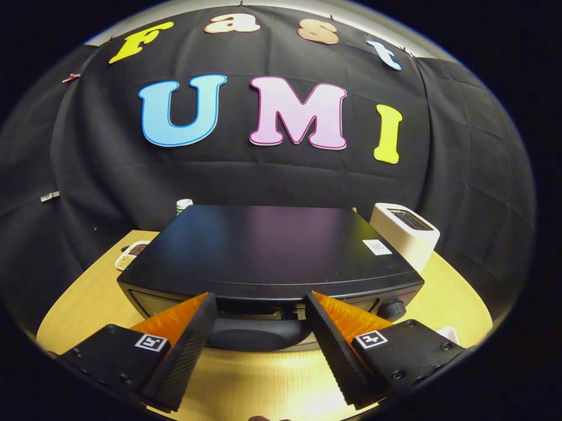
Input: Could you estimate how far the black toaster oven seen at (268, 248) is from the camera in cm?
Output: 20.8
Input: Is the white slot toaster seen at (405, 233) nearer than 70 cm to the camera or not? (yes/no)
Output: yes
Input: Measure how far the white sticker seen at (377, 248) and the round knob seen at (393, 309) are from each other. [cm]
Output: 9.2
